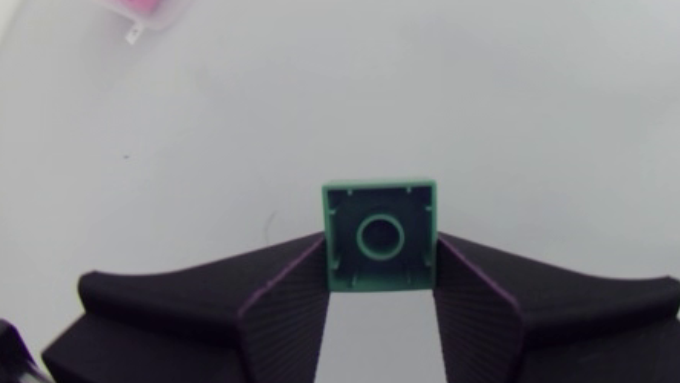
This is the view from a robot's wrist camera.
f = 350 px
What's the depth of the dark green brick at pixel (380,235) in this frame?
about 10.0 centimeters
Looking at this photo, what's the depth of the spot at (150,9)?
about 20.8 centimeters
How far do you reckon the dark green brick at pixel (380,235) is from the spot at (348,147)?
about 7.7 centimeters
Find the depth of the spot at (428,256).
about 9.8 centimeters
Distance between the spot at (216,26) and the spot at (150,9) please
about 7.3 centimeters
